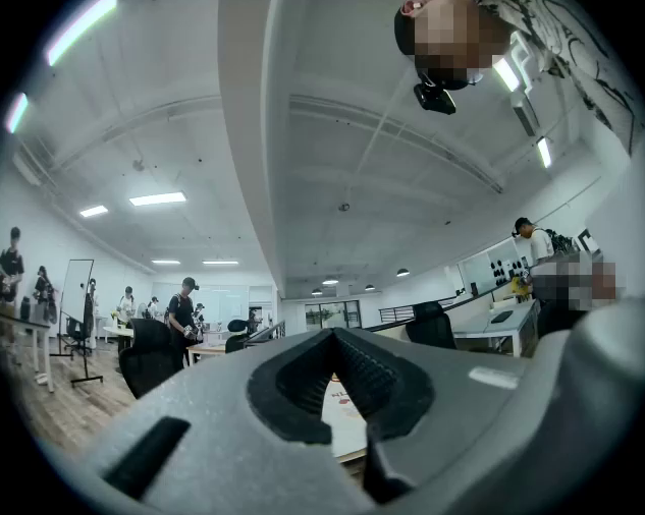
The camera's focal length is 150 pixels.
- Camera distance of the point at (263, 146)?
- 0.82 meters
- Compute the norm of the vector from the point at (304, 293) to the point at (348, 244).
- 3.32 meters
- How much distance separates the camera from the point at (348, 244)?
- 5.35 meters
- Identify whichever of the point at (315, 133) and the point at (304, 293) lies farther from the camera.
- the point at (304, 293)
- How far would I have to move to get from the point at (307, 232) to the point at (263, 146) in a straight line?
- 3.64 meters
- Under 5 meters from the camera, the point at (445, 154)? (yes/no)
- yes
